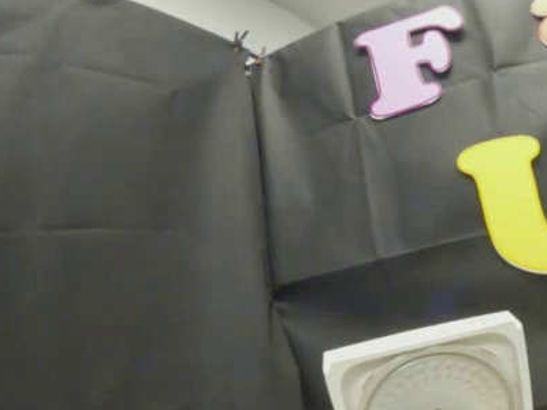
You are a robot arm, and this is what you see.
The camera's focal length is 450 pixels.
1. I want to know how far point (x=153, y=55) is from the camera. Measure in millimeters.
1136 millimeters
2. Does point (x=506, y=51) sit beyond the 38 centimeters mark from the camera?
Yes
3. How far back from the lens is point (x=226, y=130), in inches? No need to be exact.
49 inches
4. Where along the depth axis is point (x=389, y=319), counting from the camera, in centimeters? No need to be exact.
89 centimeters
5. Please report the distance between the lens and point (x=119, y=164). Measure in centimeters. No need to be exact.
95 centimeters
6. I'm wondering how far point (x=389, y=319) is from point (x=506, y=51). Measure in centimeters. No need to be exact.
77 centimeters
